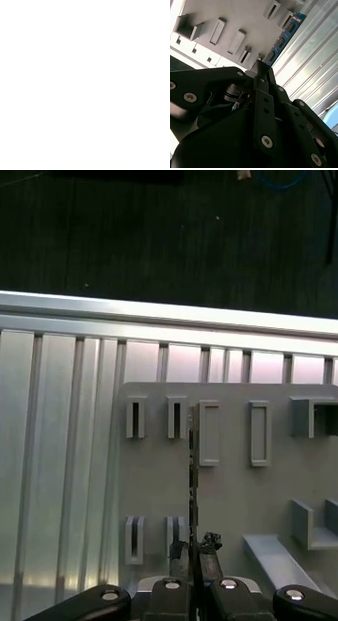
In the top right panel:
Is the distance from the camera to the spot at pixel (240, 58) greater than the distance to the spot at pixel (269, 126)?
Yep.
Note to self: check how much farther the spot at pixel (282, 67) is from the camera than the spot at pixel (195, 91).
283 millimeters.
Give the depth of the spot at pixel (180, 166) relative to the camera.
50 millimeters.
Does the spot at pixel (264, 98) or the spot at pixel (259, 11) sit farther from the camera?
The spot at pixel (259, 11).
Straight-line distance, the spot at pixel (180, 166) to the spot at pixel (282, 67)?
335 millimeters.
